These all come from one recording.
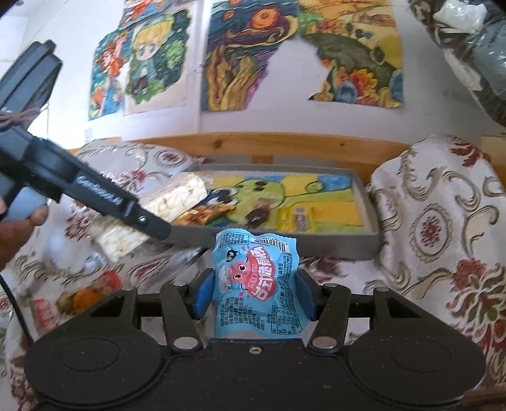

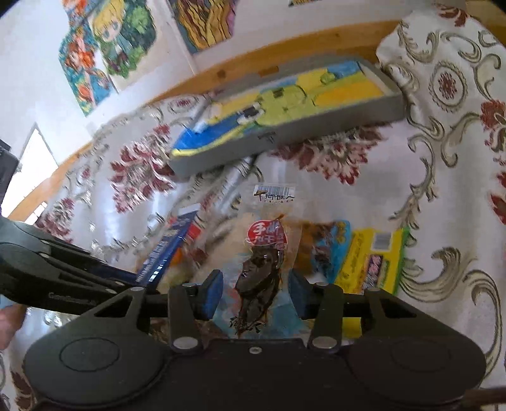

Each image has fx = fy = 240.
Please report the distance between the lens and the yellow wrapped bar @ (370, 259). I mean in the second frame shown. 0.17 meters, roughly.
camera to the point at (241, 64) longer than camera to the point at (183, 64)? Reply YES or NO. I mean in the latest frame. NO.
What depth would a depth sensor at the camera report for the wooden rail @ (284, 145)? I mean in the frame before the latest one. I'd estimate 0.50 meters.
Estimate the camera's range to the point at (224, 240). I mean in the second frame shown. Its depth is about 0.25 meters.
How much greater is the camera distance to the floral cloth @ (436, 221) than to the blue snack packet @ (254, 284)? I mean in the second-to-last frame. The floral cloth @ (436, 221) sits 0.09 meters further back.
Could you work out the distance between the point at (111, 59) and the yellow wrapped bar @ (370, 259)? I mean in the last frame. Looks like 0.88 meters.
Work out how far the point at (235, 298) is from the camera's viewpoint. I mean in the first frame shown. Approximately 0.12 meters.
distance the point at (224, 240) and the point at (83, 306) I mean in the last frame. Close to 0.17 meters.
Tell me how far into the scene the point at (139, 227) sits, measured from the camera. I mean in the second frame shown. About 0.34 meters.
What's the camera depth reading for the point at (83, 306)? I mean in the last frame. 0.10 meters, roughly.
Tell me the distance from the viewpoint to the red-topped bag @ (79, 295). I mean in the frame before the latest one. About 0.21 meters.
